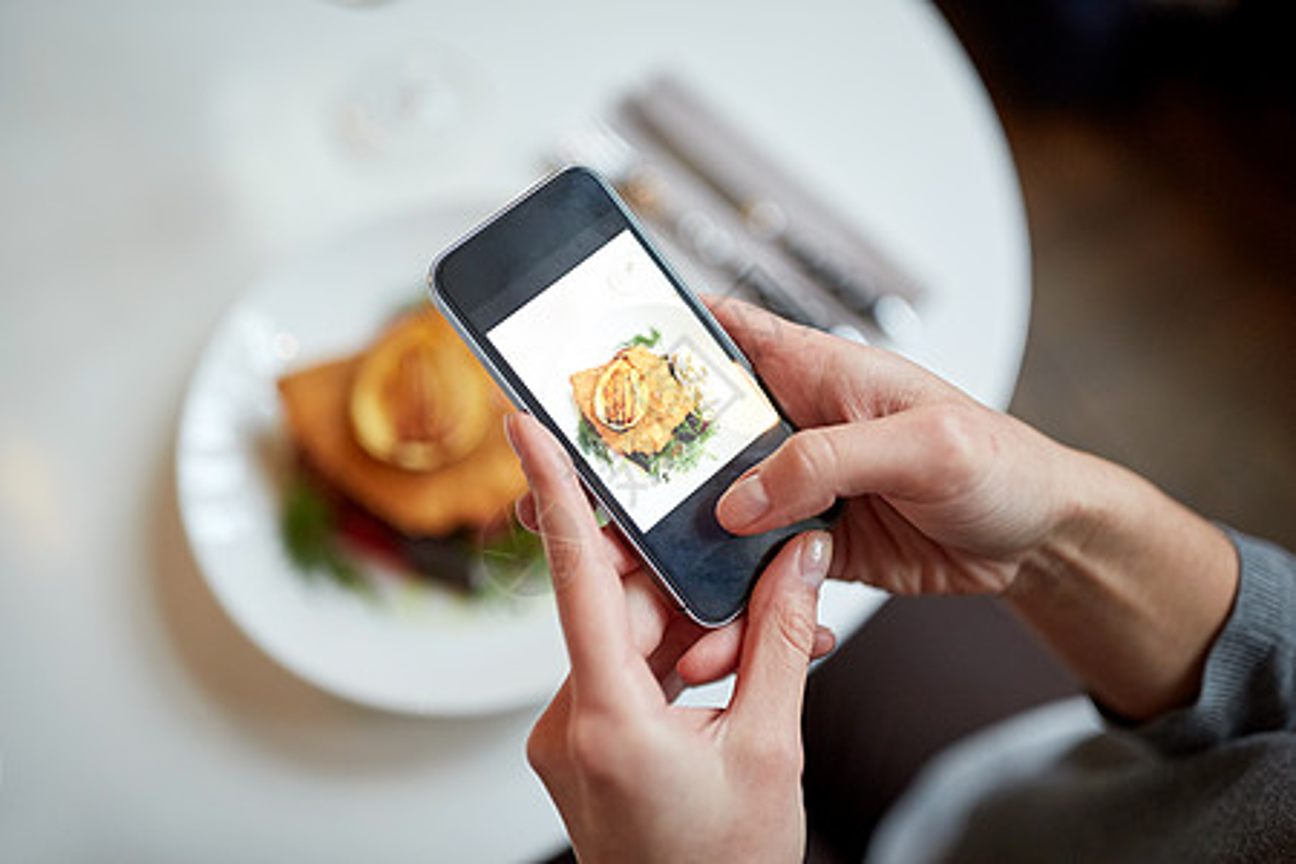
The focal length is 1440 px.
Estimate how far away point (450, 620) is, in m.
0.732
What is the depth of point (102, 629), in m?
0.716
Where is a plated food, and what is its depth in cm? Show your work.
Location: (401, 459)
Edges: (393, 324), (410, 571)
Apparent size = √((410 − 393)² + (571 − 324)²) = 248 px
True size ≈ 12.8 cm
Depth = focal length × true size ÷ apparent size = 1440 × 12.8 ÷ 248 = 74.3 cm
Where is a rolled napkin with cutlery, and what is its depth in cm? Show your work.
Location: (744, 217)
Edges: (597, 122), (914, 335)
Apparent size = √((914 − 597)² + (335 − 122)²) = 382 px
True size ≈ 21.2 cm
Depth = focal length × true size ÷ apparent size = 1440 × 21.2 ÷ 382 = 79.9 cm
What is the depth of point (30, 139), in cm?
77.6
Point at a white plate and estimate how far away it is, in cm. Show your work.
Location: (252, 473)
Edges: (269, 277), (413, 709)
Apparent size = √((413 − 269)² + (709 − 277)²) = 455 px
True size ≈ 23.0 cm
Depth = focal length × true size ÷ apparent size = 1440 × 23.0 ÷ 455 = 72.8 cm
